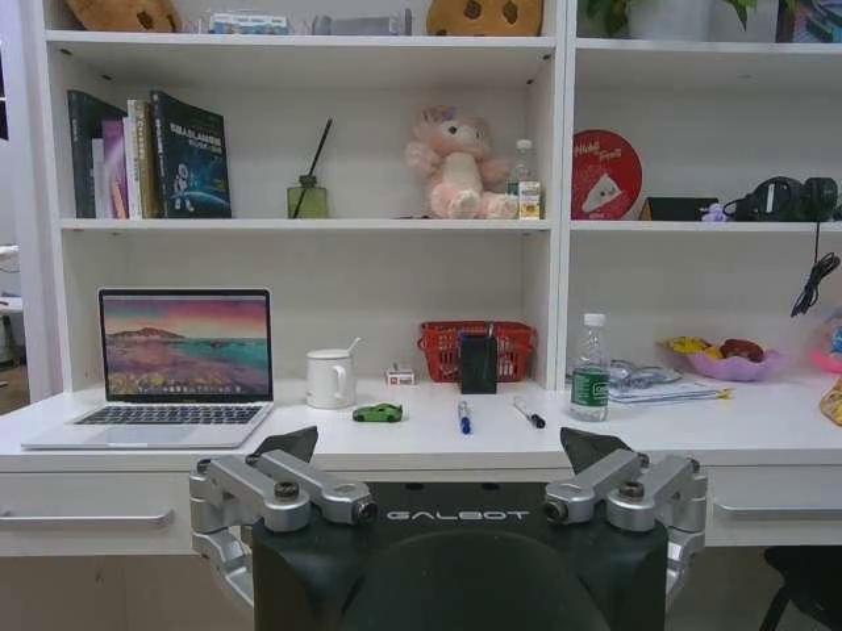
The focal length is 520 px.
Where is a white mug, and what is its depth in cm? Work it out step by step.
Location: (332, 381)
Edge pixels: (331, 350), (331, 408)
Apparent span = 408 - 350 = 58 px
Physical span ≈ 10.2 cm
Distance = focal length · physical span / apparent span = 520 · 10.2 / 58 = 91.4 cm
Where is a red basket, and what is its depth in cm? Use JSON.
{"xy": [440, 335], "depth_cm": 108.3}
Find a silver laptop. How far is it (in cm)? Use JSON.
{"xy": [186, 354], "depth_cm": 89.9}
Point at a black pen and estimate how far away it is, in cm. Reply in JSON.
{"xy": [519, 401], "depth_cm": 93.5}
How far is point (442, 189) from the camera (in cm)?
103.4
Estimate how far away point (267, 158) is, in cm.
120.5
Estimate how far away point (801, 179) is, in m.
1.229
